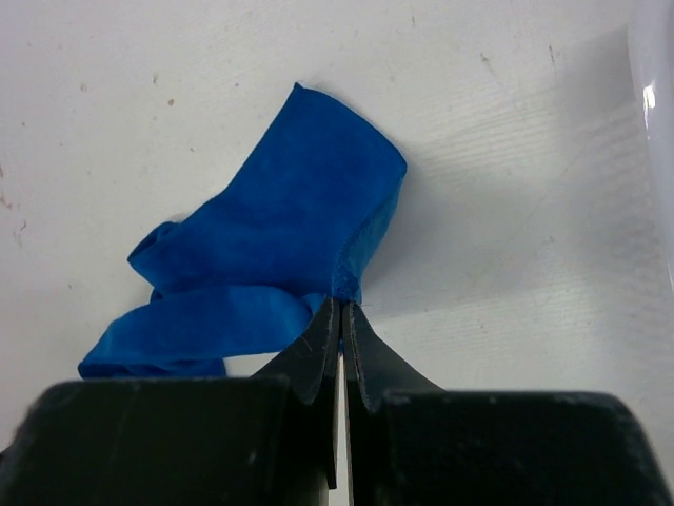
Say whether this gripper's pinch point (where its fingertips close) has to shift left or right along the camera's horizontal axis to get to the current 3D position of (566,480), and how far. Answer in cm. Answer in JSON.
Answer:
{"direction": "right", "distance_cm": 1.7}

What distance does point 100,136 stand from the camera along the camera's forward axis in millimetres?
409

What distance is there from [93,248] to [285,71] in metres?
0.284

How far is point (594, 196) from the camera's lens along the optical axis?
28.0cm

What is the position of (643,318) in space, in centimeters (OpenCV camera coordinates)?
(20.6, 4.1, 28.3)

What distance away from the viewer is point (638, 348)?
0.288 metres

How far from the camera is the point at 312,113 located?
1.079ft

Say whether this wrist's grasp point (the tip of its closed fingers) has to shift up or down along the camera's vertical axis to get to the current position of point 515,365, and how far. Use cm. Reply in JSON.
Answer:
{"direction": "down", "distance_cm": 6.4}

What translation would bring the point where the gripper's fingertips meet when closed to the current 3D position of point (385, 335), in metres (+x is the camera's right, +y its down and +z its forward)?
(0.035, 0.046, 0.200)

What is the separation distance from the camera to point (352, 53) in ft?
1.032

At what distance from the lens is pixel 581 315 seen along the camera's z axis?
0.296 meters

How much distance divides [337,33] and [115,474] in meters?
0.343

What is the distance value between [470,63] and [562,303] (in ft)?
0.602

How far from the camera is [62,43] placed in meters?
0.404

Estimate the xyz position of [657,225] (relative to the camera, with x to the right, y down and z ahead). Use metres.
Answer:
(0.206, -0.023, 0.271)

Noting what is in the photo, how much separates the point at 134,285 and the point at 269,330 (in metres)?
0.186

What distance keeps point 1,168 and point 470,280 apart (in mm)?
522

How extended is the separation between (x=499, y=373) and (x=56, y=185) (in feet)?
1.573

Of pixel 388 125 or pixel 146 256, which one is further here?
pixel 146 256

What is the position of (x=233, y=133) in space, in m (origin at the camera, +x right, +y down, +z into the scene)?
(-0.098, -0.110, 0.360)

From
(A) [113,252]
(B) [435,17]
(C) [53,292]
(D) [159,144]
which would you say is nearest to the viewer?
(B) [435,17]

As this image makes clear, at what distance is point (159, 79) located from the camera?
0.375 meters

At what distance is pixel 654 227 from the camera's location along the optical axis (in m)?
0.271

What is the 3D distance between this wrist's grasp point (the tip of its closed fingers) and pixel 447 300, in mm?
196

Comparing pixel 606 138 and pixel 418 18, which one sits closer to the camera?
pixel 606 138

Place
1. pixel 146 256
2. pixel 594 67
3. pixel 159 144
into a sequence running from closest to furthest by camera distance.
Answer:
pixel 594 67
pixel 146 256
pixel 159 144
